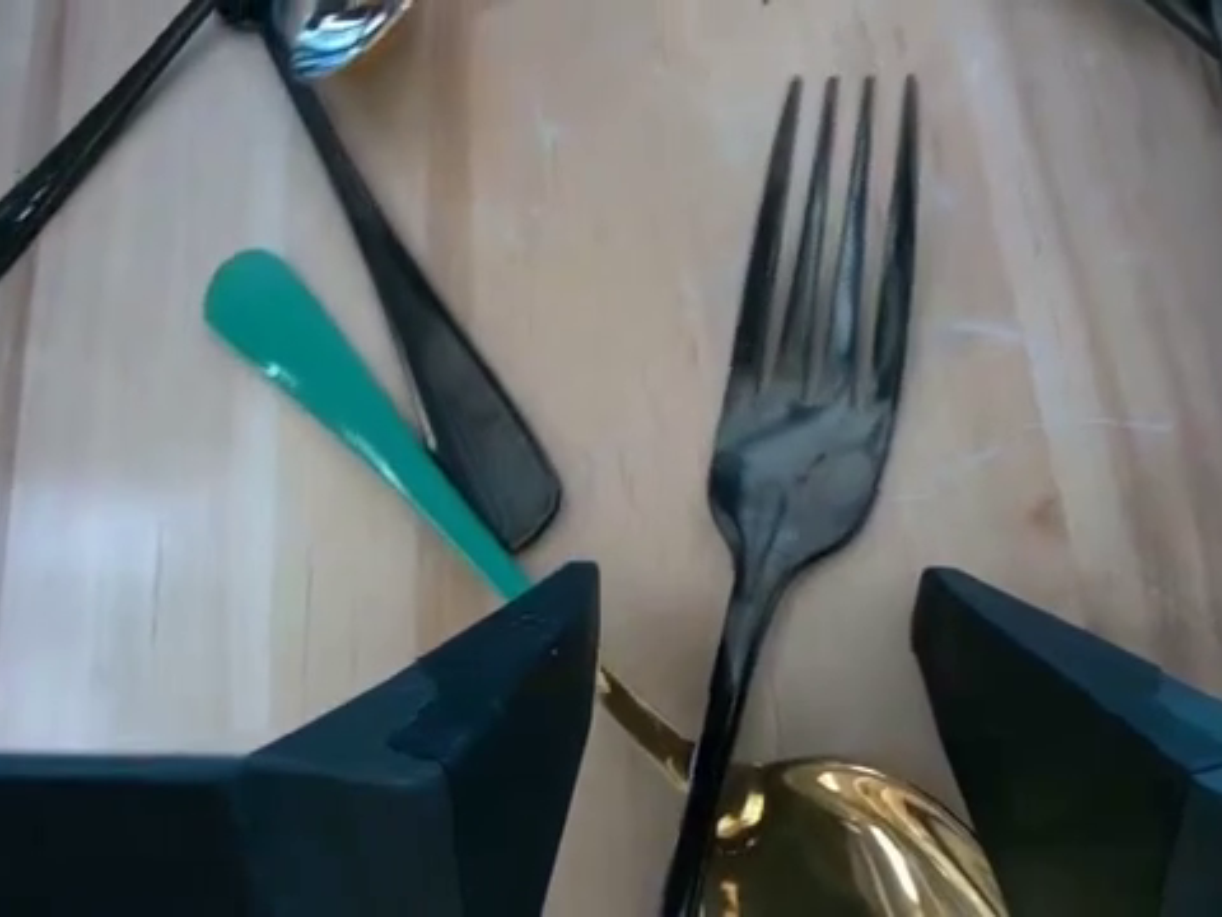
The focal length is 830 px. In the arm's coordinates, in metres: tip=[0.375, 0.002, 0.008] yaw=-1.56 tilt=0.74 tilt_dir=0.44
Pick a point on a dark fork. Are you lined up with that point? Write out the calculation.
Dark fork: pixel (808, 434)
Where the gripper would land, going straight down: (782, 617)
Gap right in the image ~ 0.005 m
Gap up in the image ~ 0.026 m
Image right, in the arm's axes = (cos(yaw), sin(yaw)) = (cos(-1.56), sin(-1.56)) = (0.011, -1.000)
Image up, in the arm's axes = (-sin(yaw), cos(yaw)) = (1.000, 0.011)
Move = gap right * image right + gap up * image up = 0.005 * (0.011, -1.000) + 0.026 * (1.000, 0.011) = (0.026, -0.005) m
Target = tip + move = (0.375, 0.002) + (0.026, -0.005) = (0.401, -0.003) m
Length of the move = sqrt(0.026**2 + (-0.005)**2) = 0.026 m
Lined up (within 0.02 m)? 0.026 >= 0.02, so no
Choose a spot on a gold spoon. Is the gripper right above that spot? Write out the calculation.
Gold spoon: pixel (849, 841)
Where the gripper would land, going straight down: (782, 617)
Gap right in the image ~ 0.008 m
Gap up in the image ~ -0.029 m
Image right, in the arm's axes = (cos(yaw), sin(yaw)) = (cos(-1.56), sin(-1.56)) = (0.011, -1.000)
Image up, in the arm's axes = (-sin(yaw), cos(yaw)) = (1.000, 0.011)
Move = gap right * image right + gap up * image up = 0.008 * (0.011, -1.000) + (-0.029) * (1.000, 0.011) = (-0.029, -0.008) m
Target = tip + move = (0.375, 0.002) + (-0.029, -0.008) = (0.346, -0.006) m
Length of the move = sqrt((-0.029)**2 + (-0.008)**2) = 0.030 m
Lined up (within 0.02 m)? 0.030 >= 0.02, so no
